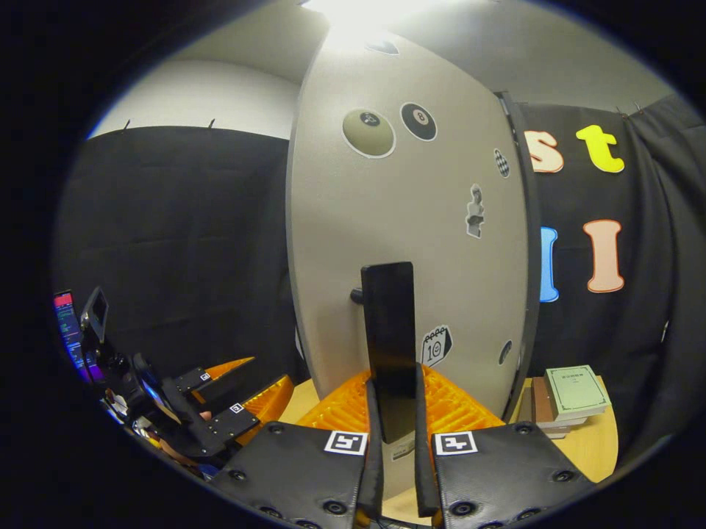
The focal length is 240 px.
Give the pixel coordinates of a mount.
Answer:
[357, 295]

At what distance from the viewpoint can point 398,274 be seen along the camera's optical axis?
0.12m

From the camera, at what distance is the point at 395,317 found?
0.403ft

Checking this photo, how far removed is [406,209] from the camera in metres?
0.16

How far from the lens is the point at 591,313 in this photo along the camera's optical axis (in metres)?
0.45

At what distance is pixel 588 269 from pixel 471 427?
78.7 centimetres

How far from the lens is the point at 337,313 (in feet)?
0.44

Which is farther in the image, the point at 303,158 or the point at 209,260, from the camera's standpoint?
the point at 209,260

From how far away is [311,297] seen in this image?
125 millimetres

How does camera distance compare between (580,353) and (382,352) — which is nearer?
(382,352)

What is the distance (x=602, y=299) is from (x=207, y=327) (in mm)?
1368

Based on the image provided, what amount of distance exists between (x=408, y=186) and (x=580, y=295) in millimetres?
760

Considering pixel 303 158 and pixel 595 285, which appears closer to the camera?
pixel 303 158

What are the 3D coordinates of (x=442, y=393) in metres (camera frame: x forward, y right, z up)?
(0.103, 0.045, -0.080)

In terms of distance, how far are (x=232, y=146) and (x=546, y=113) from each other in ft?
3.89

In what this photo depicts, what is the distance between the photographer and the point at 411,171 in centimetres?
16.6

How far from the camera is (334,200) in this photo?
13.2cm

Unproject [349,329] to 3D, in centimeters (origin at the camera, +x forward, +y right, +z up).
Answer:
(13.9, -0.3, -4.5)
